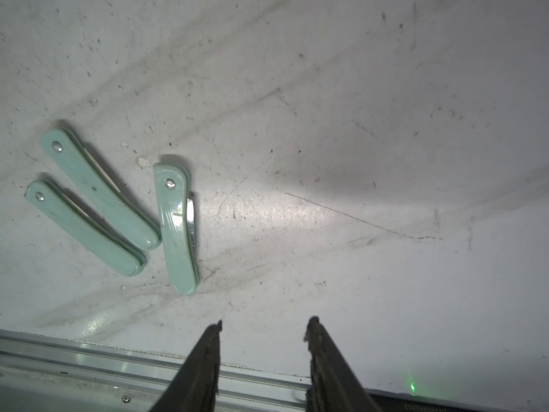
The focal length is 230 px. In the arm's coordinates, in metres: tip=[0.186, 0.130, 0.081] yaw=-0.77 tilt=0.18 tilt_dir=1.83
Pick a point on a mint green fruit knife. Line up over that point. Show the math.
Mint green fruit knife: at (59, 143)
Where the gripper would land: (282, 246)
Error right in the picture ≈ -0.144 m
Error up in the picture ≈ 0.062 m
Picture right, in the arm's axes = (cos(yaw), sin(yaw)) = (cos(-0.77), sin(-0.77)) = (0.718, -0.696)
Picture up, in the arm's axes = (-sin(yaw), cos(yaw)) = (0.696, 0.718)
Move = error right · picture right + error up · picture up = -0.144 · (0.718, -0.696) + 0.062 · (0.696, 0.718) = (-0.060, 0.145) m
New position = tip + move = (0.186, 0.130) + (-0.060, 0.145) = (0.126, 0.275) m
Distance to move = √((-0.060)² + 0.145²) = 0.157 m
Lined up before moving (within 0.02 m)? 0.157 ≥ 0.02, so no
